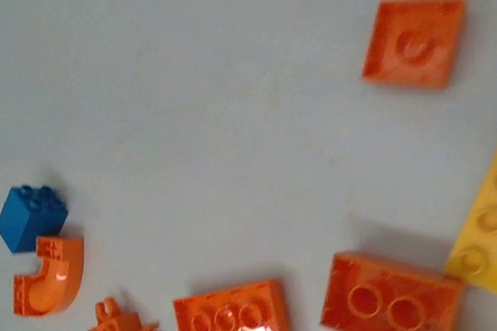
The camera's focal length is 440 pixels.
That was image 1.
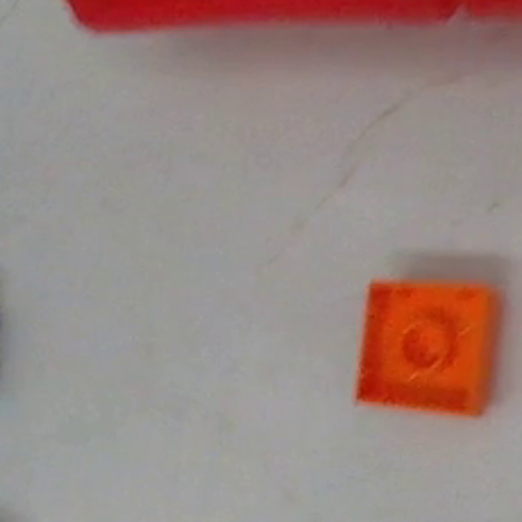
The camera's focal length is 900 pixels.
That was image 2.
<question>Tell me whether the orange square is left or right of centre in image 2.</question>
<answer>right</answer>
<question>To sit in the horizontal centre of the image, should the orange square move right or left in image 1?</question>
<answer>left</answer>
